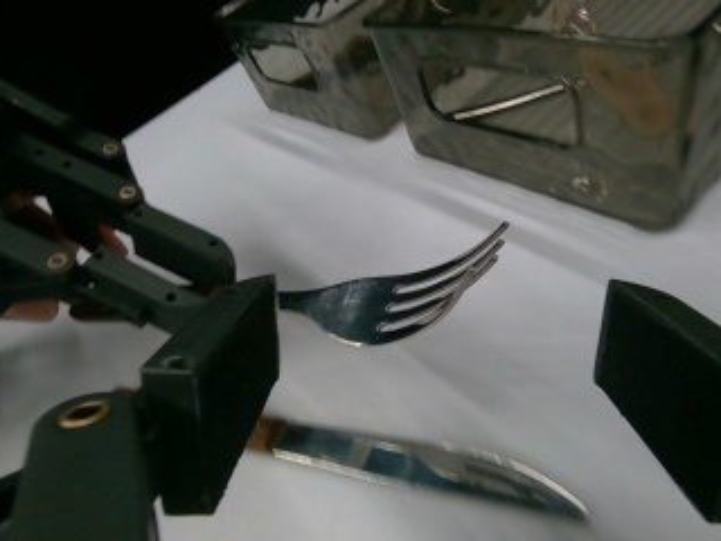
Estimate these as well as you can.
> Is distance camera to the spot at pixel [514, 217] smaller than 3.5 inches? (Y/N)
N
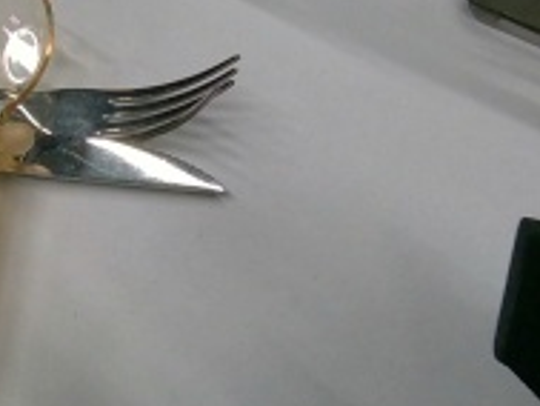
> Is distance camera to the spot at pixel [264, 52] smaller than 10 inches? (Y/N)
Y
